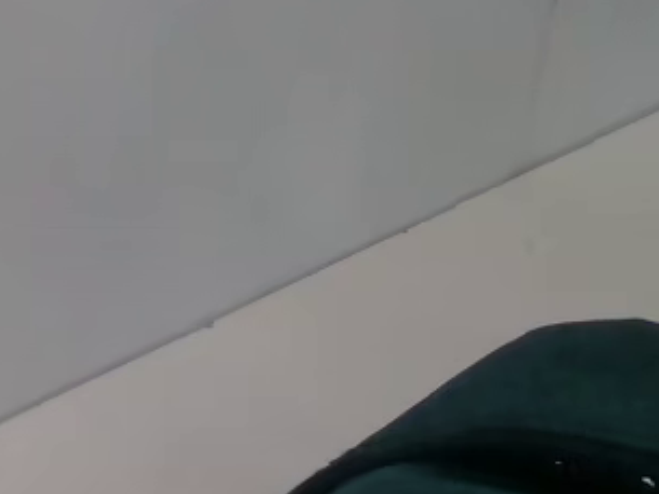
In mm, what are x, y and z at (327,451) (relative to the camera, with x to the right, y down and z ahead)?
(0, 72, 473)

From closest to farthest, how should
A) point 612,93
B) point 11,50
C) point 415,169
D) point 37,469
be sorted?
point 11,50 → point 37,469 → point 415,169 → point 612,93

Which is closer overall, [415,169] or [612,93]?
[415,169]

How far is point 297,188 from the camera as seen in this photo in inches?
20.57

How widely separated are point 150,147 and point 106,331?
71 mm

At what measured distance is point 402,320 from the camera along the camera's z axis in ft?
1.809

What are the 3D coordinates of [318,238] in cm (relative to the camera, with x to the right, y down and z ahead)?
(-0.5, -0.4, 55.3)

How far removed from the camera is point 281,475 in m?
0.459

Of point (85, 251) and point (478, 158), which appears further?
point (478, 158)

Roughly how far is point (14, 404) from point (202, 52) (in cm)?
13.3

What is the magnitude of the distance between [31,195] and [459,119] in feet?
0.815

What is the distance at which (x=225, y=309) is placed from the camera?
20.67 inches

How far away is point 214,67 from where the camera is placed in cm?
45.2

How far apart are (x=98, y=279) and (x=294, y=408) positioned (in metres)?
0.089

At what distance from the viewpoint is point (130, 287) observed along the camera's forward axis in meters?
0.470

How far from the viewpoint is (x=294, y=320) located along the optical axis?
0.537 meters

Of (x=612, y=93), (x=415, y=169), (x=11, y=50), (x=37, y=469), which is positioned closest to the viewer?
(x=11, y=50)

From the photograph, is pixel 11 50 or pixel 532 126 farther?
pixel 532 126

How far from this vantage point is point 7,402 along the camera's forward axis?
45.1cm

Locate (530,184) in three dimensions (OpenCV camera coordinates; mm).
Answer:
(105, -32, 680)

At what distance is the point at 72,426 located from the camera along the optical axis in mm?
462

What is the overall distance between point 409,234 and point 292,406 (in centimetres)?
14.4

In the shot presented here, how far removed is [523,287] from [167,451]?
0.201m
